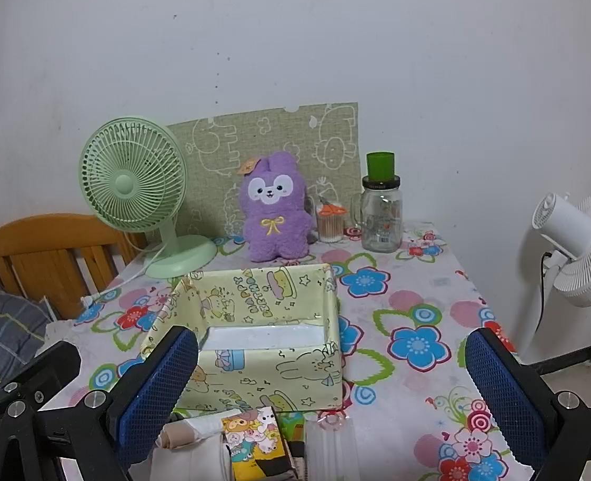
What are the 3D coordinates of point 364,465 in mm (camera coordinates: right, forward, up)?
(57, 239, -205)

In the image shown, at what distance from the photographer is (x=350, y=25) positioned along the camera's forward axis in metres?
0.551

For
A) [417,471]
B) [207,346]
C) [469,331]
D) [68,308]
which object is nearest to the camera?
[417,471]

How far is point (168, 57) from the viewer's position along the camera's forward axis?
0.604 metres

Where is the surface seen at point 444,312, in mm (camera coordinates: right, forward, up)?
(209, 417, -104)

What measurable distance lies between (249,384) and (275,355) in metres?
0.050

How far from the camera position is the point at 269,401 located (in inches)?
11.68

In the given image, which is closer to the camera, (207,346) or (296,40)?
(207,346)

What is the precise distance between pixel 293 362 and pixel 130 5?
81.8 centimetres

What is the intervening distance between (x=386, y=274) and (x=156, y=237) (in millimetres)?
584

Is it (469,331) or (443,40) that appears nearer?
(469,331)

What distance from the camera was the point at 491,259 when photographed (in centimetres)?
73.8

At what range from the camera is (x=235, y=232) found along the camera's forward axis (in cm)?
77.0

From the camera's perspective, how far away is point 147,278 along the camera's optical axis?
0.626 m

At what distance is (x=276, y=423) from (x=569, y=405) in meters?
0.252

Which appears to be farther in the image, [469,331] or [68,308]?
[68,308]

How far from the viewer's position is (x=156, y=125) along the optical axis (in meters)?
0.480

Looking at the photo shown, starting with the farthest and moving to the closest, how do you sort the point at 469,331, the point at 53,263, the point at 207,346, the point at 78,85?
the point at 53,263 → the point at 78,85 → the point at 207,346 → the point at 469,331

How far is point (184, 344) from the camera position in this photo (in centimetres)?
10.1

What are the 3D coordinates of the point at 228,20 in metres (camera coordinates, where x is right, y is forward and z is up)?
(-0.155, 0.564, 0.463)

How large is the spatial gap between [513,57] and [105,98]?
974 millimetres

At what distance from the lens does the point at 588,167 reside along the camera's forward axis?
0.593 meters

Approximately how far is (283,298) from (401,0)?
24.60 inches
